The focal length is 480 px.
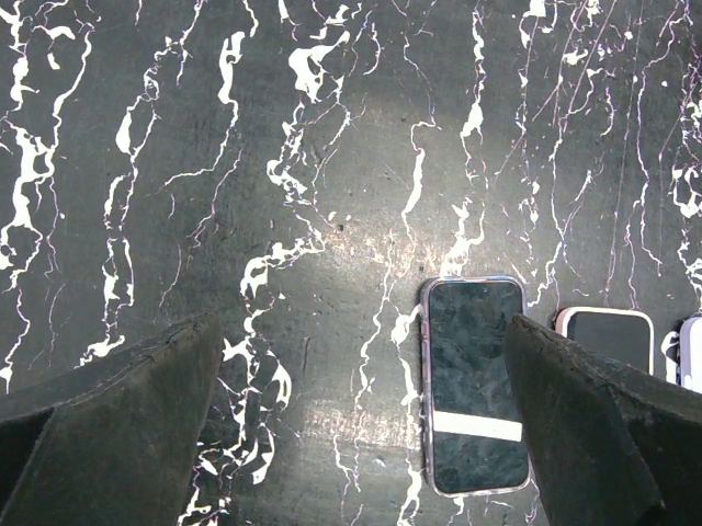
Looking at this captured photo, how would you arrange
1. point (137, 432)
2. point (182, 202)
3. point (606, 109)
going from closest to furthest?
point (137, 432) → point (182, 202) → point (606, 109)

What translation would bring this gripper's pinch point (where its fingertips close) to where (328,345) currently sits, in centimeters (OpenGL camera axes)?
(-1.8, -3.7, -17.4)

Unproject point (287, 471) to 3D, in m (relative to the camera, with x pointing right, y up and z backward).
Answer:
(-0.041, -0.139, -0.314)

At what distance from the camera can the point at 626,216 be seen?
14.10 inches

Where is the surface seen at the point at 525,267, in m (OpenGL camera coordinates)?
(0.129, -0.004, -0.345)

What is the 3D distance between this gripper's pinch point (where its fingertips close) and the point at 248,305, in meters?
0.18

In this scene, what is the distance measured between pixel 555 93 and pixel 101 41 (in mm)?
325

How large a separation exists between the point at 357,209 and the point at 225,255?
0.09 metres

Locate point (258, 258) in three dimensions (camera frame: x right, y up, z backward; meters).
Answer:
(-0.062, 0.003, -0.321)

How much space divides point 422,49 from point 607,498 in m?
0.33

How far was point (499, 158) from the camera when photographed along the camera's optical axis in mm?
348

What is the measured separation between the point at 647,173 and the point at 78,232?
1.362 feet

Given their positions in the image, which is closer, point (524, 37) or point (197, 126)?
point (197, 126)

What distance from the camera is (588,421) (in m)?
0.09

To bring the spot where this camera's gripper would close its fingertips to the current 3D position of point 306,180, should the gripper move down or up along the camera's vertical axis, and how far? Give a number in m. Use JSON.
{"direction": "up", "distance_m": 0.076}

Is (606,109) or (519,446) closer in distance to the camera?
(519,446)

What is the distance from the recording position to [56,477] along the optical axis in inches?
2.85

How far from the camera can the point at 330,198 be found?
13.00 inches

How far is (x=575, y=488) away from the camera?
97mm

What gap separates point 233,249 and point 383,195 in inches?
4.31

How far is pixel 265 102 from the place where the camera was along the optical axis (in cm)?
32.9

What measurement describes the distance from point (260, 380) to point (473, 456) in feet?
0.52

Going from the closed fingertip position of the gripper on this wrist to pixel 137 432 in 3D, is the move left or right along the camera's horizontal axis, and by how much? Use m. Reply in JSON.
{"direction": "left", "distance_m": 0.047}

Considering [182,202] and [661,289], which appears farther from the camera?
[661,289]

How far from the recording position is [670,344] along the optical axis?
1.165 feet

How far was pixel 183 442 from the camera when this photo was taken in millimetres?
121

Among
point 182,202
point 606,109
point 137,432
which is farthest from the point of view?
point 606,109
